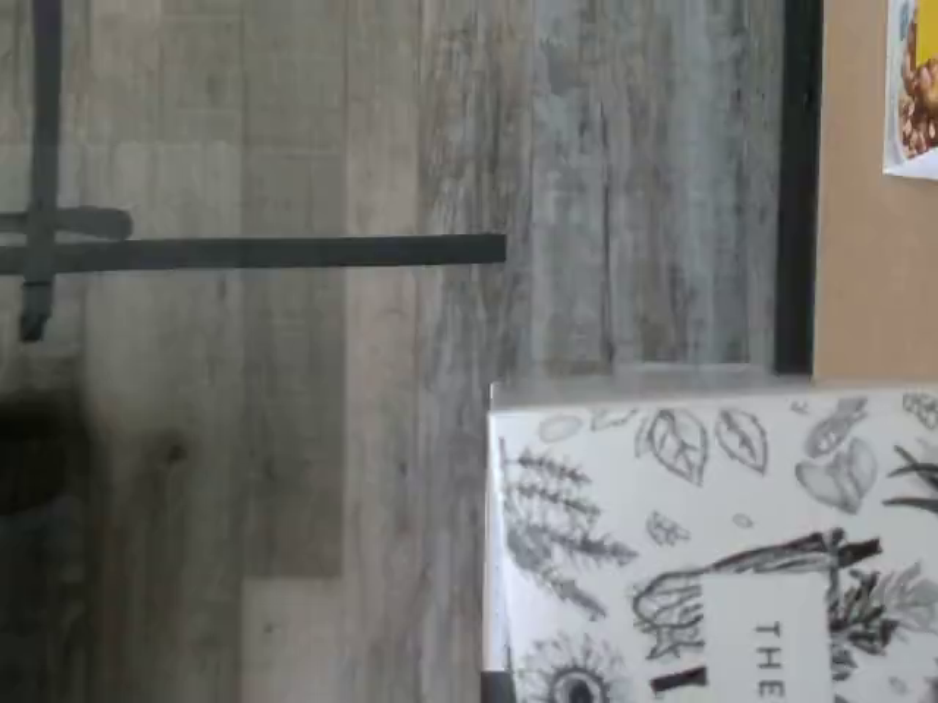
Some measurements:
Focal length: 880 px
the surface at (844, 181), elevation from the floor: 0.073 m.
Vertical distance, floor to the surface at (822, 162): 0.072 m.
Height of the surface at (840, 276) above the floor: 0.073 m.
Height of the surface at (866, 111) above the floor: 0.074 m.
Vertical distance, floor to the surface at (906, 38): 0.105 m.
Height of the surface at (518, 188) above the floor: 0.000 m.
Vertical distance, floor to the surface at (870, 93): 0.074 m.
